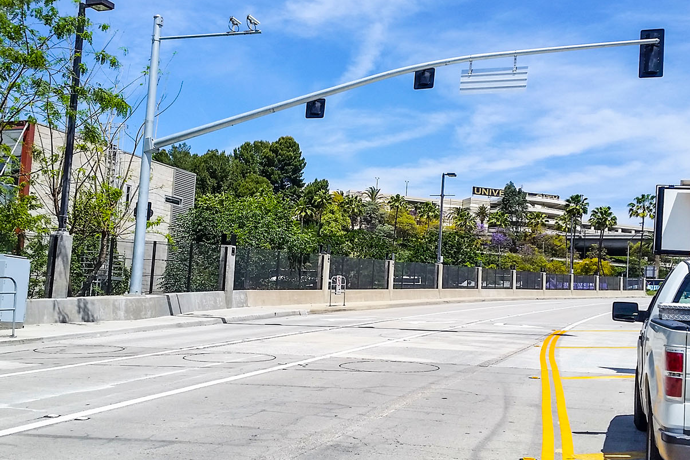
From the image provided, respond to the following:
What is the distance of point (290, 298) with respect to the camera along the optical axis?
33.4 meters

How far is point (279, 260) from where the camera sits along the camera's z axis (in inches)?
1305

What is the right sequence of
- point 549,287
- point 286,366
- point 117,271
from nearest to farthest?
point 286,366
point 117,271
point 549,287

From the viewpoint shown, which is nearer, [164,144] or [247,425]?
[247,425]

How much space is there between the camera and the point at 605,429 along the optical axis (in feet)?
27.0

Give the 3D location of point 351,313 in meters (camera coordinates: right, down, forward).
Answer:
(0.27, 3.56, 32.48)

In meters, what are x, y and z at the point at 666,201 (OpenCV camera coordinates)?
(6.03, -0.53, 14.40)

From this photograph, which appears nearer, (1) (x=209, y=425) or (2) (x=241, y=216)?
(1) (x=209, y=425)

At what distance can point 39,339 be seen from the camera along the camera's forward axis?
16.4 meters

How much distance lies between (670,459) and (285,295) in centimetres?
2853

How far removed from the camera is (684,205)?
47.3ft

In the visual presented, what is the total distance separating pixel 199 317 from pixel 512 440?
59.0ft

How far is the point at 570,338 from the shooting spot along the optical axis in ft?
68.5

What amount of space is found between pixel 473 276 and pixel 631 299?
74.9 ft

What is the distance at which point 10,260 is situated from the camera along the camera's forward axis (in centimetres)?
1667

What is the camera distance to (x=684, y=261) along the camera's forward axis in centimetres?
718

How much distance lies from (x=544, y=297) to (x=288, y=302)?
4056 cm

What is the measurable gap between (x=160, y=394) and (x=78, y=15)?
577 inches

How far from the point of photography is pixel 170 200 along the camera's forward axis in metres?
44.3

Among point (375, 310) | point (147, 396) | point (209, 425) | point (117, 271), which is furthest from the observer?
point (375, 310)

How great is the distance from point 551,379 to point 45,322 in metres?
13.1

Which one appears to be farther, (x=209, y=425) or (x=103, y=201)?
(x=103, y=201)

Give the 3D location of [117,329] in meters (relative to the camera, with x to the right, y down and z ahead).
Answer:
(-5.78, 2.52, 19.10)
